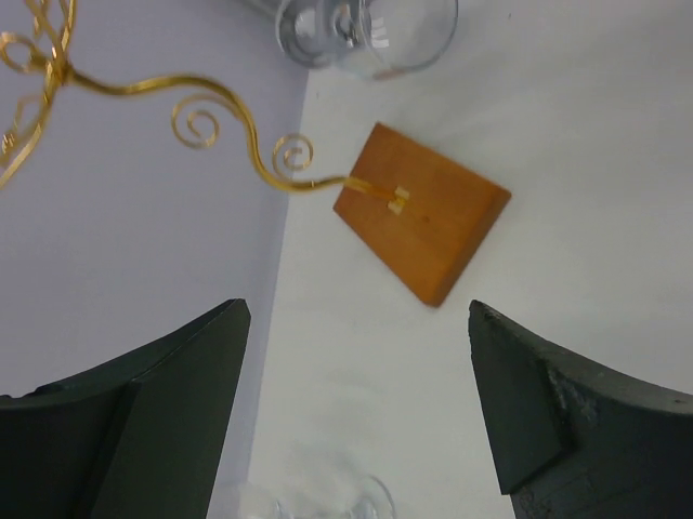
farther item, the surface at <355, 436> vs the surface at <211, 484> ... surface at <355, 436>
the surface at <513, 129> distance from viewpoint (centimeters) ... 36.6
lens-to-surface at <311, 145> distance (centimeters) ... 64.7
the surface at <233, 239> z-depth (centimeters) ... 66.2
